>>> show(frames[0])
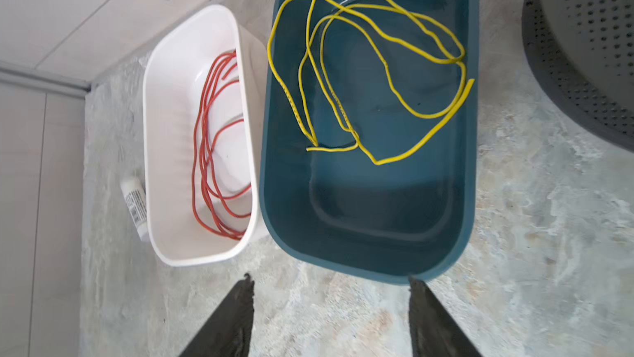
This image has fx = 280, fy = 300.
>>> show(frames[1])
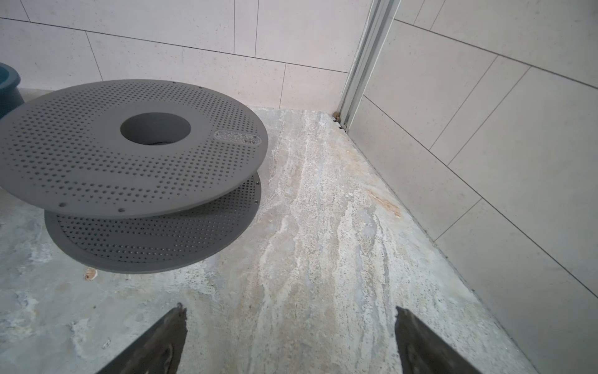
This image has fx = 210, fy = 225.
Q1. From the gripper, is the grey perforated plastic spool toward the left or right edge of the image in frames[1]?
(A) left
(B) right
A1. A

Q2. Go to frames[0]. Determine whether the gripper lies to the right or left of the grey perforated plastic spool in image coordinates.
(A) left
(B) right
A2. A

